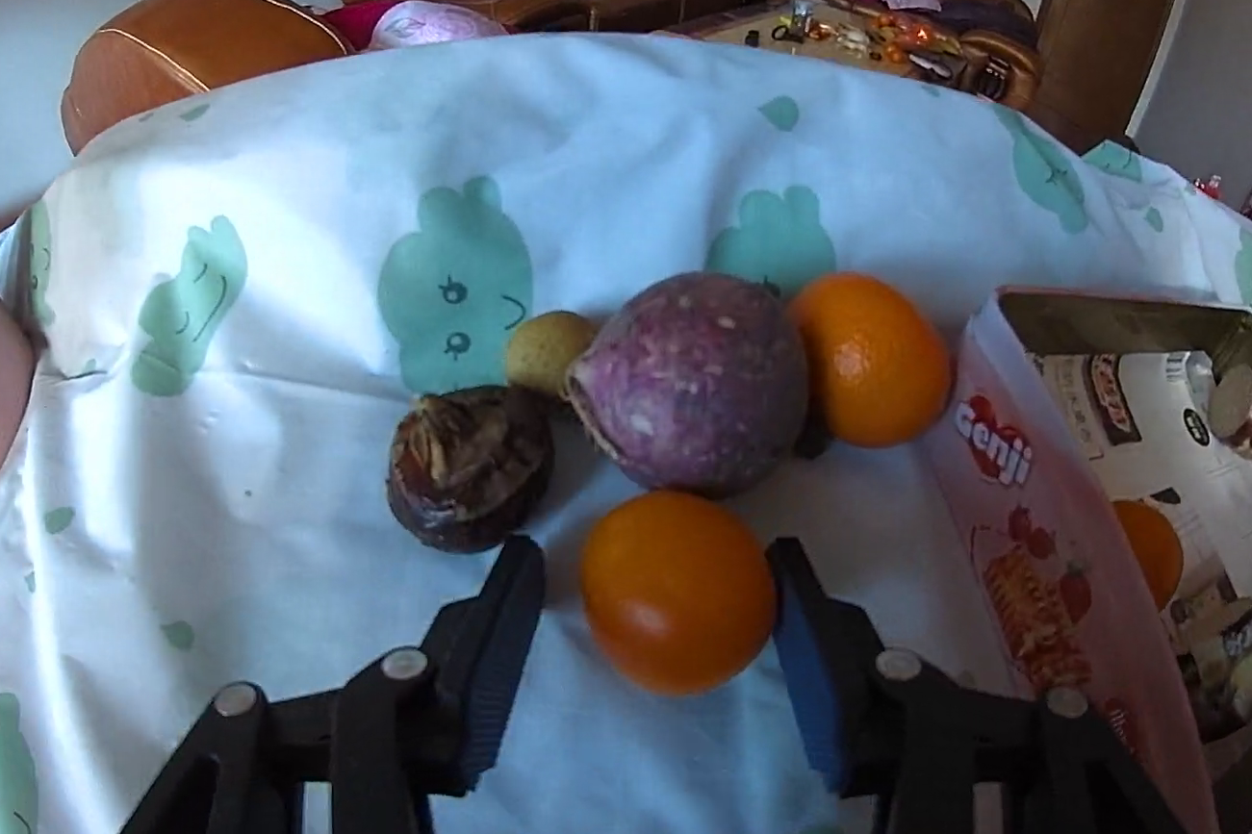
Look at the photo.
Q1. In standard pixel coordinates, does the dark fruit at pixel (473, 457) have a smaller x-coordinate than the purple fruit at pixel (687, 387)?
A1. yes

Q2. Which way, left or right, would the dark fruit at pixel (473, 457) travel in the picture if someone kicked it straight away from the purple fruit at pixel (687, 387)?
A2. left

